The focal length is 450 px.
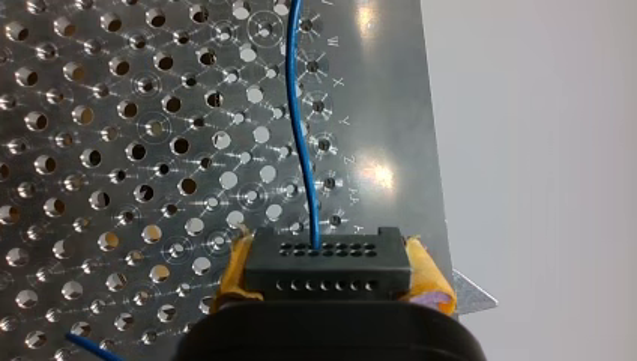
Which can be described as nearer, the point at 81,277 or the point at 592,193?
the point at 81,277

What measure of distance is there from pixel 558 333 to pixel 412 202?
5.32 inches

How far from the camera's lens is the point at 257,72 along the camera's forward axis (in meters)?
0.223

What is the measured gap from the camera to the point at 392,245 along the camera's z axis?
11.6 cm

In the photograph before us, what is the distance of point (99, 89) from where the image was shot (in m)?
0.210

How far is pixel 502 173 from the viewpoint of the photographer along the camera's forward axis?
26.6 centimetres

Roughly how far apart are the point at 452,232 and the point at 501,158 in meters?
0.051

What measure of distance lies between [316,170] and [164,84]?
8.4 cm

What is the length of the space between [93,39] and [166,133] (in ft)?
0.170

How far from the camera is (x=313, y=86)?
0.750 feet

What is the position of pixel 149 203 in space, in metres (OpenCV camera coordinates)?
(-0.082, 0.005, 0.218)

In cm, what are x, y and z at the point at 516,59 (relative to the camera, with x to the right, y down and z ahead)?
(11.2, -7.7, 26.0)

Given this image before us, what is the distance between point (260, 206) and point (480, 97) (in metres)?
0.139

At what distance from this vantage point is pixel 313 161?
0.232m

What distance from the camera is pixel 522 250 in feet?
0.897

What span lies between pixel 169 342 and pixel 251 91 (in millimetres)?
131

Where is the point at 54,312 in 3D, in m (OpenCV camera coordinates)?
(-0.125, 0.056, 0.214)

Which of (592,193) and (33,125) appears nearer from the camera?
(33,125)

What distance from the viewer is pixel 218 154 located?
22.2 cm

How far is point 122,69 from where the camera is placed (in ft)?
0.694

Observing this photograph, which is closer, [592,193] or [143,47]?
[143,47]
